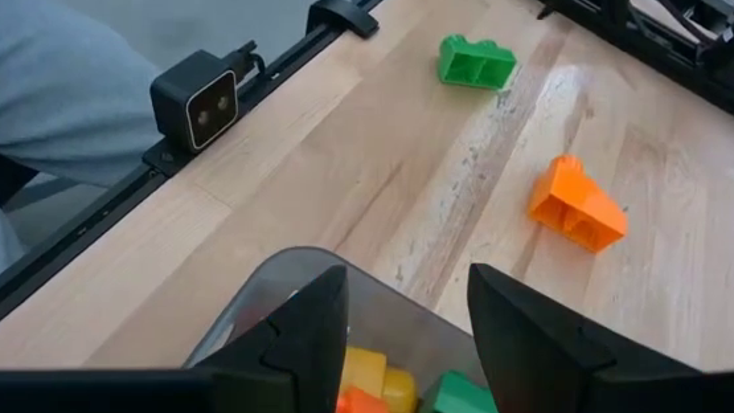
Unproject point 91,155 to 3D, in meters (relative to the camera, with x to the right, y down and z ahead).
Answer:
(-0.344, -0.064, 0.530)

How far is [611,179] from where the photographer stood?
38.6 cm

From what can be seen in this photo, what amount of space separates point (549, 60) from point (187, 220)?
40.2 cm

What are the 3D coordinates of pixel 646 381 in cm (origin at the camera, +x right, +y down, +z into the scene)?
(3.1, 2.0, 4.8)

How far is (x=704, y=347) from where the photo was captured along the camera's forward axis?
31.5 centimetres

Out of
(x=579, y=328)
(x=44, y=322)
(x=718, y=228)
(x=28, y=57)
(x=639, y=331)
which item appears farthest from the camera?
(x=28, y=57)

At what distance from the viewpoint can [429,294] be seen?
27.7 cm

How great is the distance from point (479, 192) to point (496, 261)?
0.058 meters

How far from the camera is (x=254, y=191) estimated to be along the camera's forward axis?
0.925 ft

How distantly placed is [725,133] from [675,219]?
7.43 inches

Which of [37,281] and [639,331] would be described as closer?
[37,281]

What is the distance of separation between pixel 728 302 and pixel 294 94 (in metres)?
0.387

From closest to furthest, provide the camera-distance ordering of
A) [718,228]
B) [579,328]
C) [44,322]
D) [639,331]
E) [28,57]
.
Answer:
1. [579,328]
2. [44,322]
3. [639,331]
4. [718,228]
5. [28,57]

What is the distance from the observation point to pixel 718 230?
389mm

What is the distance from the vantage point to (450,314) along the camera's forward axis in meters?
0.274

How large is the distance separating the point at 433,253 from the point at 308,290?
0.215 metres

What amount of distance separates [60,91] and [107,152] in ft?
0.279

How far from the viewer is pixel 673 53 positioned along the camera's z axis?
0.500 metres

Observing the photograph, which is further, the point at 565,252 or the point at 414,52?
the point at 414,52

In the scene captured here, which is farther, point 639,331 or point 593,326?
point 639,331

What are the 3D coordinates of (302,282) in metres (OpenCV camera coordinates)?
(-0.028, 0.033, 0.188)

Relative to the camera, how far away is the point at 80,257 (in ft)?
0.759

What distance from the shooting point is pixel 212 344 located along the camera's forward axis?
0.160 meters
